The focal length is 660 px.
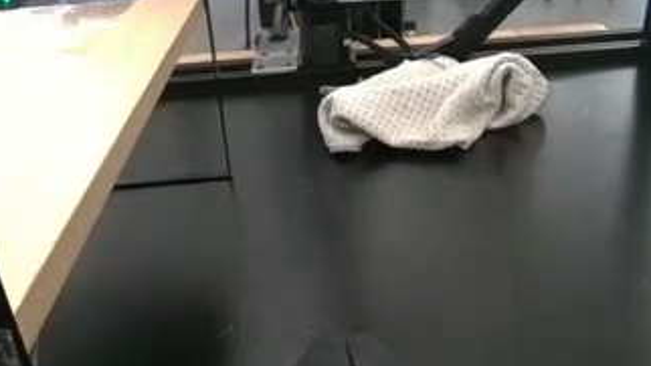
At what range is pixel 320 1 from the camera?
71.3 centimetres

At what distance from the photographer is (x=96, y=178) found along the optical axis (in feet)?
0.708

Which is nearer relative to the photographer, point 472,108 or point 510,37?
point 472,108

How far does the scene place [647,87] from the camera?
649 mm

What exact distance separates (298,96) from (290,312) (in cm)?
36.6

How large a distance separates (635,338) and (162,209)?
13.09 inches

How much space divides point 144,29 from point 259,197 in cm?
15.7

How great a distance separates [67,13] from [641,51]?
582 millimetres

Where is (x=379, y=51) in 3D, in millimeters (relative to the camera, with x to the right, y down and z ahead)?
(59, -146, 763)

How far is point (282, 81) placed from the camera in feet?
2.397

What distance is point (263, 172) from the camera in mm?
541

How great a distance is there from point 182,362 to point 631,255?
273 millimetres

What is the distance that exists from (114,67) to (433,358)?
0.219 m

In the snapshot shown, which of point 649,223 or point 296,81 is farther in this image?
point 296,81

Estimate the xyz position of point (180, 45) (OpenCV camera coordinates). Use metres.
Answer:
(-0.085, -0.079, 0.387)

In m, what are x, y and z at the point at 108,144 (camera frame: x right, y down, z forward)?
(-0.081, -0.014, 0.241)

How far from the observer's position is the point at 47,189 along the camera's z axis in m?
0.209

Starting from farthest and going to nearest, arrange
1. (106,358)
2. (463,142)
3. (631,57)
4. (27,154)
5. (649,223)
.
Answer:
(631,57)
(463,142)
(649,223)
(106,358)
(27,154)

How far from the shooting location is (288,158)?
0.562m

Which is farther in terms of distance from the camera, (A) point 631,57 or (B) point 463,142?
(A) point 631,57

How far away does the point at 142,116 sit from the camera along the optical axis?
0.285 m

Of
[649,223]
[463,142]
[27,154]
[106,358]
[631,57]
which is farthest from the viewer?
[631,57]

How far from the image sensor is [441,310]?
366mm
